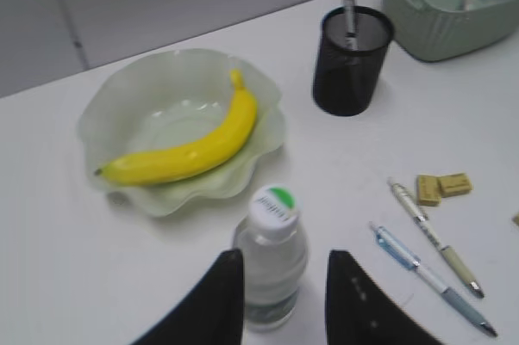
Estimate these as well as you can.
If a sideways scanning beam hits the banana after the beige pen near (401, 192), is it travelling toward the left or right?
a. left
b. right
a
If a gripper meant to grasp the rightmost of the banana or the blue-grey click pen near (385, 239) in the image slipped onto the other one, which did it end up grasping?
a. the banana
b. the blue-grey click pen
a
In top-left-origin pixel coordinates, is the y of the banana minus the y of the blue-grey click pen near (385, 239) positive or negative?
a. negative
b. positive
a
If the image is read out row by row starting from the top, is the blue-grey click pen near (385, 239) reached before the banana?
a. yes
b. no
b
